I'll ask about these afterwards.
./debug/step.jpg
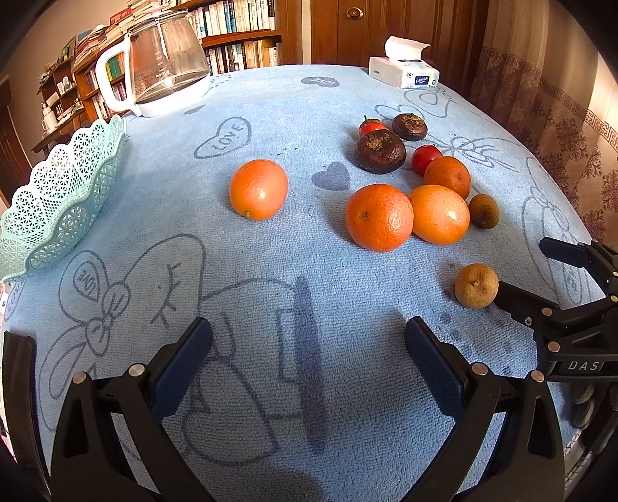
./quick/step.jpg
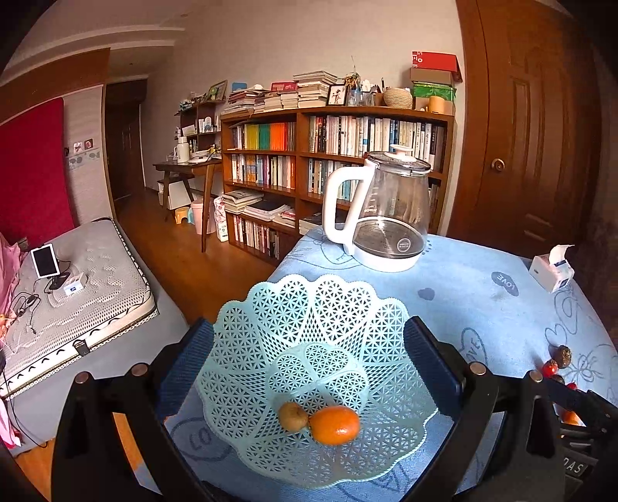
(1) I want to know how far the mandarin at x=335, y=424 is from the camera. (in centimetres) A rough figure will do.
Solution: 15 cm
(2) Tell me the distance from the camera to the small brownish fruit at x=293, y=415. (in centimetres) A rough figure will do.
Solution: 16 cm
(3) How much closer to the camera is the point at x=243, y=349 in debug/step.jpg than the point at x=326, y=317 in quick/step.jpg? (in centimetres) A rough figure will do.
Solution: 16 cm
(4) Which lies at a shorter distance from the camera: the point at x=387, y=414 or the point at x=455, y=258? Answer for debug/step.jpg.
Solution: the point at x=387, y=414
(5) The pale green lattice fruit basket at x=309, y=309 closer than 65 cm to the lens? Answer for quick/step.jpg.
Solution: yes
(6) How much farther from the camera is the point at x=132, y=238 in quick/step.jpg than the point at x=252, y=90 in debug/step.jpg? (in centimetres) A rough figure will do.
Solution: 189 cm
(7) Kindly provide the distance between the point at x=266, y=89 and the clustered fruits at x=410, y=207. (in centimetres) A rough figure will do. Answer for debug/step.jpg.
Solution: 32 cm
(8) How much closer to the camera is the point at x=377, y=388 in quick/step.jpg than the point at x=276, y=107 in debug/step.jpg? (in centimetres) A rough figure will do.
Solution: 5 cm
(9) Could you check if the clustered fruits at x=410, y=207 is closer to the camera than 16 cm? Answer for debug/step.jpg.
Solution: yes
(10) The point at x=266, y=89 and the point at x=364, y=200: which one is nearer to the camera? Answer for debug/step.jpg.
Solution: the point at x=364, y=200
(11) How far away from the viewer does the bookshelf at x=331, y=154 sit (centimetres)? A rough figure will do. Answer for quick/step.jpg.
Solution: 122 cm
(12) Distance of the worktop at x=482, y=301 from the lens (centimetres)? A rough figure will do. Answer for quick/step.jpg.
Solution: 31 cm
